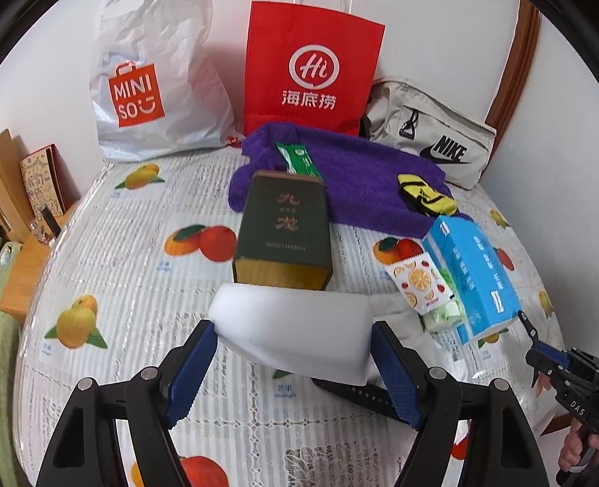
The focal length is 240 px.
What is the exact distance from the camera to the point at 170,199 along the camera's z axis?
0.959ft

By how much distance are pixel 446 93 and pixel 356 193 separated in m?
0.483

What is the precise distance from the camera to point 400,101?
0.396 m

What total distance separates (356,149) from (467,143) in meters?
0.271

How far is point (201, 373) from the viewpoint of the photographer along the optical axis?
0.283 ft

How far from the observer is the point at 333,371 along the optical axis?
103 mm

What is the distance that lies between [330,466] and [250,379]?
10.2 centimetres

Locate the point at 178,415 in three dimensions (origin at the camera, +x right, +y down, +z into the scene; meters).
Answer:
(-0.040, 0.057, 0.059)

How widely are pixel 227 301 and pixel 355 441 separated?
0.159m

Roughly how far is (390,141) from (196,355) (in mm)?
491

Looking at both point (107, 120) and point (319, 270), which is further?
point (107, 120)

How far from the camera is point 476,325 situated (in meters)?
0.202

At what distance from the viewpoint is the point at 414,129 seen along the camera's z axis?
0.410 metres

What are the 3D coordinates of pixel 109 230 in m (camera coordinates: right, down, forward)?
(-0.243, -0.022, 0.243)

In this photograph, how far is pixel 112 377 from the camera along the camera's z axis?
0.464 ft

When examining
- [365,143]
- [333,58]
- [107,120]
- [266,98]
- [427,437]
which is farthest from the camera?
[365,143]

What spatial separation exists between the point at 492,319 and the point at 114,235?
443 mm

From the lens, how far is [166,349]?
0.570 ft

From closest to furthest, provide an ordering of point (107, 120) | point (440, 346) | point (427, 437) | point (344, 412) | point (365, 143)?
point (427, 437)
point (344, 412)
point (440, 346)
point (107, 120)
point (365, 143)

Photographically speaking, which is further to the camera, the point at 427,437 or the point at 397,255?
the point at 397,255

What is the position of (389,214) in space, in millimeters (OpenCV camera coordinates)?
(115, -38, 296)

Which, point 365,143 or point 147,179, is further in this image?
point 365,143

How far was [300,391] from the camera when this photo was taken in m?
0.172
